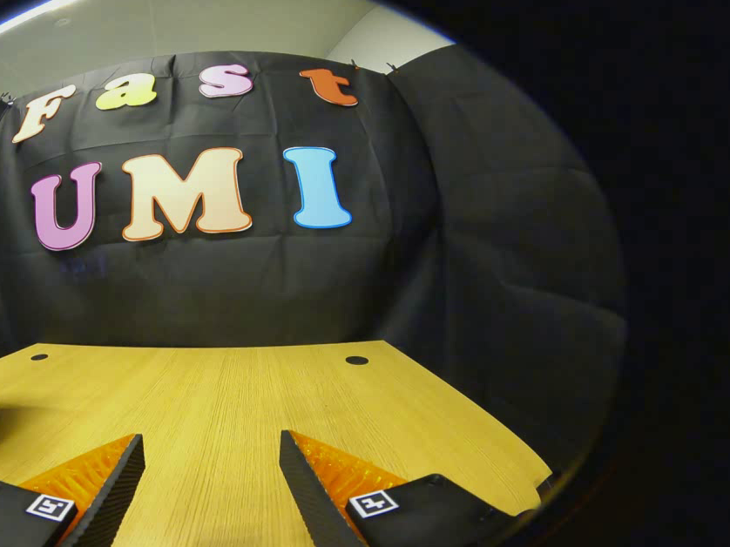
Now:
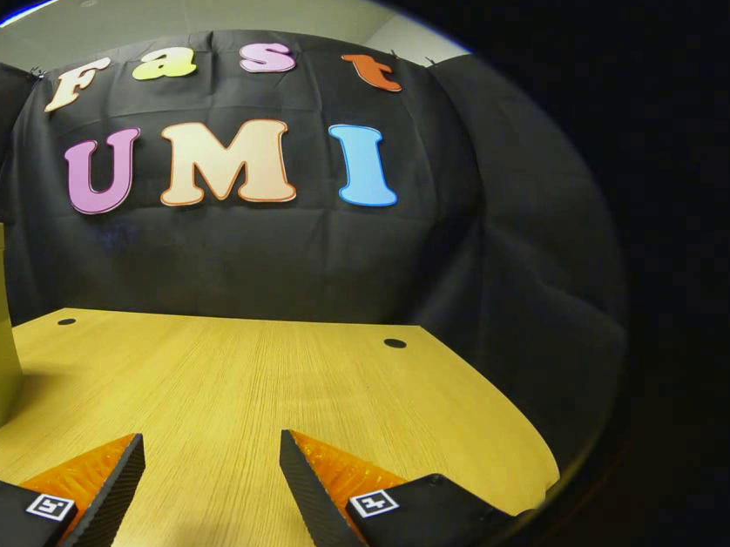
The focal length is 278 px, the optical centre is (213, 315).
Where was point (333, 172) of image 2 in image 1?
[287, 196]
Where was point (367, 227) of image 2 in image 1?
[322, 249]
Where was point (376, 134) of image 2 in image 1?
[330, 154]
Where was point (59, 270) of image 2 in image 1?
[30, 305]
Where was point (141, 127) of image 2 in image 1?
[103, 161]
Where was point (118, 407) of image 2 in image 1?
[91, 433]
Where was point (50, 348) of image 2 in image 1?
[24, 382]
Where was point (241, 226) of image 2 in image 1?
[201, 258]
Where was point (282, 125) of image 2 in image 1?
[238, 153]
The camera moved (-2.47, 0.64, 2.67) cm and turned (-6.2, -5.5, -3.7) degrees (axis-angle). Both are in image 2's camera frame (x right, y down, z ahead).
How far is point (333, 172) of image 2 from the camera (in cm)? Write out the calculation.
In image 1: (287, 196)
Lens distortion: too large to triangulate
Estimated depth ≈ 59.5 cm
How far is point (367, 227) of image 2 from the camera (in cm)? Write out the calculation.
In image 1: (322, 249)
Lens distortion: too large to triangulate
Estimated depth ≈ 61.4 cm
